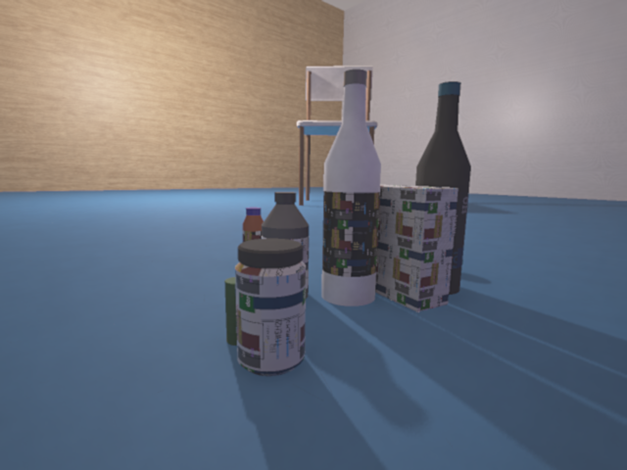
- Which one is farther, camera-wise: the box at (415, 245) or the jar at (270, 305)? Use a full sentence.
- Of the box at (415, 245) and the jar at (270, 305), the one with the larger depth is the box.
- Which has more distance from the camera: the bottle at (351, 204) or pixel (259, 307)? Use a full sentence.
- In terms of distance to the camera, between pixel (259, 307) and the bottle at (351, 204) the larger belongs to the bottle at (351, 204).
- Estimate depth: pixel (240, 253). Give it in cm. Use a full sentence.
- The photo places pixel (240, 253) at a depth of 28.0 cm.
- Tell me how far into the scene pixel (426, 275) sits, measured from the camera. Give it in cm. Use a full sentence.
- From the lens, pixel (426, 275) is about 43.0 cm away.
- Determine the additional camera distance of pixel (273, 230) over pixel (116, 403). Give it in cm. Use a full sentence.
- Behind pixel (116, 403), at a greater camera distance, sits pixel (273, 230), by 18.6 cm.
